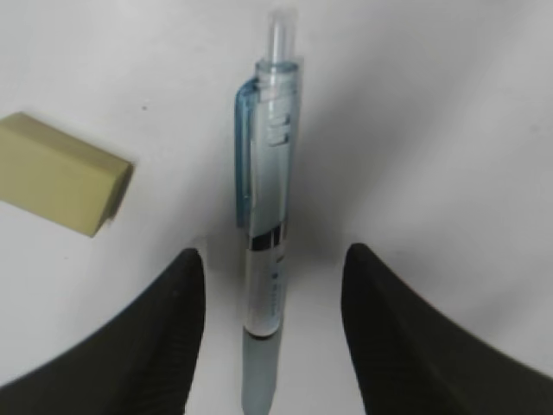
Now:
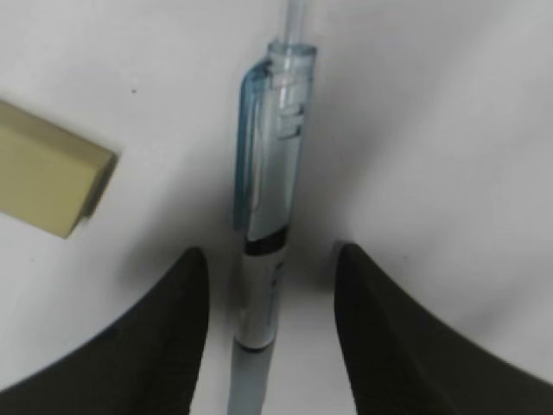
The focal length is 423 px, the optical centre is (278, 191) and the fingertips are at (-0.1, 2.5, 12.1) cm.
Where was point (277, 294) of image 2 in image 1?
[284, 285]
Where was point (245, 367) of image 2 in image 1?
[254, 353]
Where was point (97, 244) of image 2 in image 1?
[120, 242]
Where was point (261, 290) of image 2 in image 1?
[263, 282]
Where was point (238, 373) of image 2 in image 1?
[248, 358]
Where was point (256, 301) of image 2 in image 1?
[259, 293]
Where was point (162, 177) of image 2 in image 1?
[173, 183]
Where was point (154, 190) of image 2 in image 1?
[167, 194]
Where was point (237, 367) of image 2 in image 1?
[247, 353]
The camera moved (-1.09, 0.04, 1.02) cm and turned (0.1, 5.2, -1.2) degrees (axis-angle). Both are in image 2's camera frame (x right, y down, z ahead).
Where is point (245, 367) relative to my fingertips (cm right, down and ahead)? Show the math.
Same point in image 1: (254, 353)
Lens distortion: small
Corrected for the turn = (254, 353) rotated by (-0.1, -5.2, 1.2) degrees = (212, 354)
Disparity in x = 212 - 245 = -33 px
Pixels from centre = 212 - 278 = -66 px
Depth = (focal length * move right - pixels from centre * move ahead) / disparity = (423 * (-1.09) - (-66) * 1.02) / (-33) = (-461.07 - (-67.32)) / (-33) = -393.75 / (-33) = 11.9 cm
Right of the camera = (x - centre x) * depth / focal length = (245 - 278) * 11.9 / 423 = -0.9 cm
Down from the camera = (y - centre y) * depth / focal length = (367 - 191) * 11.9 / 423 = 5.0 cm
From the fingertips = (right, down, depth) - fingertips = (-0.9, 5.0, 11.9) - (-0.1, 2.5, 12.1) = (-0.8, 2.5, -0.2) cm
Between the fingers? no
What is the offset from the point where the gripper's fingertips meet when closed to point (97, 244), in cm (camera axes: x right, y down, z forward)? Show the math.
Same point in image 1: (120, 242)
Lens distortion: small
Corrected for the turn = (120, 242) rotated by (-0.1, -5.2, 1.2) degrees = (73, 241)
Disparity in x = 73 - 97 = -24 px
Pixels from centre = 73 - 278 = -205 px
Depth = (focal length * move right - pixels from centre * move ahead) / disparity = (423 * (-1.09) - (-205) * 1.02) / (-24) = (-461.07 - (-209.1)) / (-24) = -251.97 / (-24) = 10.5 cm
Right of the camera = (x - centre x) * depth / focal length = (97 - 278) * 10.5 / 423 = -4.5 cm
Down from the camera = (y - centre y) * depth / focal length = (244 - 191) * 10.5 / 423 = 1.3 cm
From the fingertips = (right, down, depth) - fingertips = (-4.5, 1.3, 10.5) - (-0.1, 2.5, 12.1) = (-4.4, -1.2, -1.6) cm
Between the fingers? maybe
